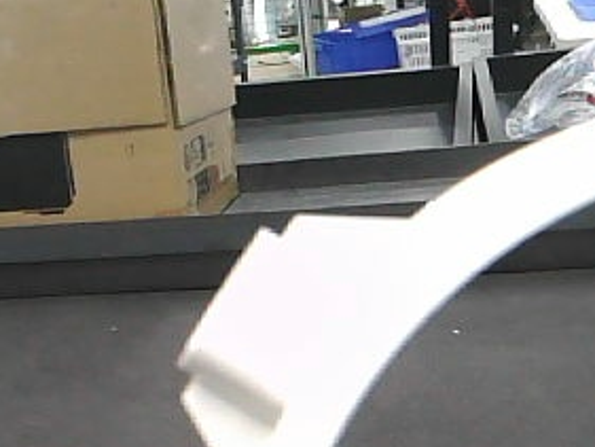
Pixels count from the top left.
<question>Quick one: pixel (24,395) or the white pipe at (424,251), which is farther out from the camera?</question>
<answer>Pixel (24,395).</answer>
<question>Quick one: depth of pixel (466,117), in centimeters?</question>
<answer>Approximately 165.0 cm.</answer>
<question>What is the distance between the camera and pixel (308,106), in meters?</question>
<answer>Approximately 1.841 m.</answer>
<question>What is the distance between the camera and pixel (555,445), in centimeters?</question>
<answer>Approximately 69.1 cm.</answer>
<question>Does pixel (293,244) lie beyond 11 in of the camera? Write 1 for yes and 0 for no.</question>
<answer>0</answer>
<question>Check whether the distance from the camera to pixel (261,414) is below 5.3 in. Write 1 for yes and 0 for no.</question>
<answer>1</answer>
